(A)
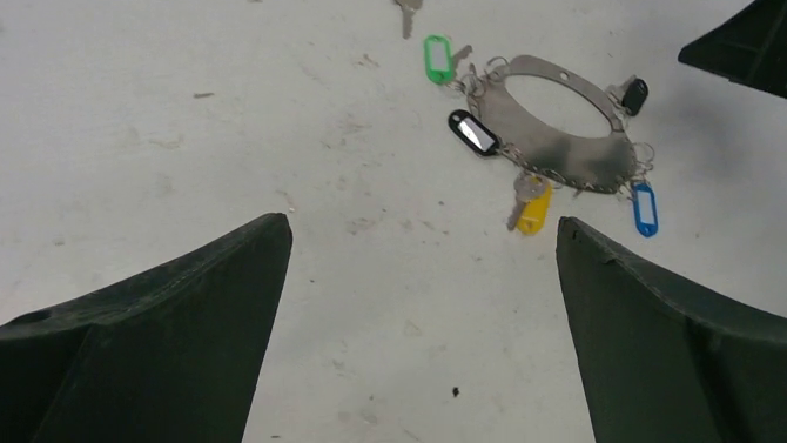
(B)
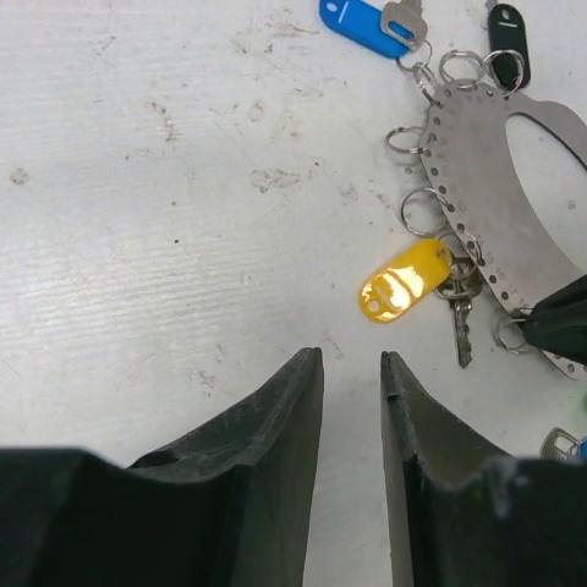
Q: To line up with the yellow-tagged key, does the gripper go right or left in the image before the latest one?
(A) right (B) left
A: (A)
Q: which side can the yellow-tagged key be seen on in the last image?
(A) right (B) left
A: (A)
